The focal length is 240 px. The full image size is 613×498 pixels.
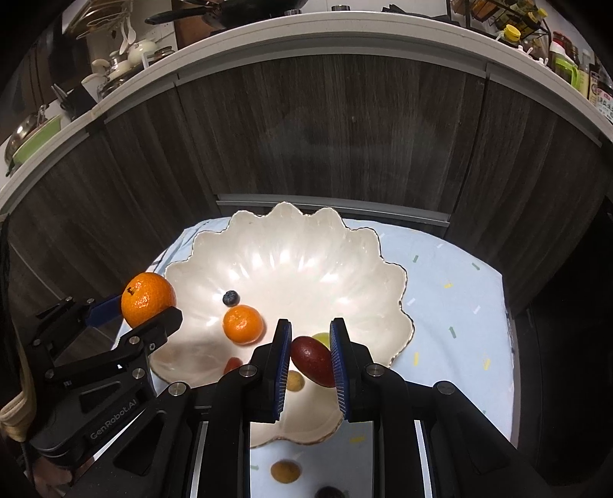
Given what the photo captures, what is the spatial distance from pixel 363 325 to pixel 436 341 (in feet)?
0.31

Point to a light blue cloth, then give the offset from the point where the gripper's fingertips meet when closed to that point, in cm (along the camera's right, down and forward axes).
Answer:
(460, 291), offset (20.3, 0.1, 14.3)

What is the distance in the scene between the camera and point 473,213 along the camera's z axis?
42.0cm

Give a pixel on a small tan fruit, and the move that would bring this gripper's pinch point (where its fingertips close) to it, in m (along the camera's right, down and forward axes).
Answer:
(295, 381), offset (-0.015, 0.079, 0.083)

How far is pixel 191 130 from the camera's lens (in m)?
0.42

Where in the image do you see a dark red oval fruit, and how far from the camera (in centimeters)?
[312,360], 10.5 centimeters

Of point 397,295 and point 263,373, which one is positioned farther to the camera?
point 397,295

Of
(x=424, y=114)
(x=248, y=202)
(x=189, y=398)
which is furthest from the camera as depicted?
(x=248, y=202)

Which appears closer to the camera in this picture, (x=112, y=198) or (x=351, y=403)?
(x=351, y=403)

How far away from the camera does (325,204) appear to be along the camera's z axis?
51.0cm

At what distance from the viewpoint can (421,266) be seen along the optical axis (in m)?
0.31

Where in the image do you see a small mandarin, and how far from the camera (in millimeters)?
[243,324], 241 millimeters

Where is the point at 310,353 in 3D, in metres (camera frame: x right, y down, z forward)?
(0.000, 0.042, 0.106)

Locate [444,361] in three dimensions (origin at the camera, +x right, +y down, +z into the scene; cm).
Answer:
(15.4, 11.2, 22.3)

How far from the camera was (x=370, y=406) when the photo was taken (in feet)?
0.21

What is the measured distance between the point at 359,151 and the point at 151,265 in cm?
44.1

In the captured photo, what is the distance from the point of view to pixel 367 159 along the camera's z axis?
40.9 centimetres

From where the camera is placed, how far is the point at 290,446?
18.8 cm

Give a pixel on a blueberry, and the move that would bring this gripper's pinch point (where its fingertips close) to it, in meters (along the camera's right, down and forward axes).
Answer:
(231, 297), offset (-0.101, 0.006, 0.157)

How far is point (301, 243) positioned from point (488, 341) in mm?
279

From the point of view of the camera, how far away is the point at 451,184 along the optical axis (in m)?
0.39

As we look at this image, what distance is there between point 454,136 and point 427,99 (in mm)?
82
